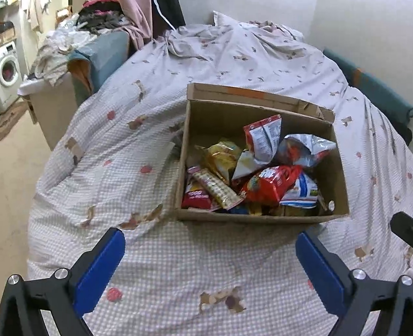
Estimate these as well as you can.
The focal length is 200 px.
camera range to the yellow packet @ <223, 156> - 33.2 cm
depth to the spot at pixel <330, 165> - 33.6 cm
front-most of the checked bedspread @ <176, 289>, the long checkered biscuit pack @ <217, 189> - The checked bedspread
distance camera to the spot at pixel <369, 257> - 27.1 cm
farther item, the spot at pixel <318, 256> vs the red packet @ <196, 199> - The red packet @ <196, 199>
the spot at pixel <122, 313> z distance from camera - 20.3 cm
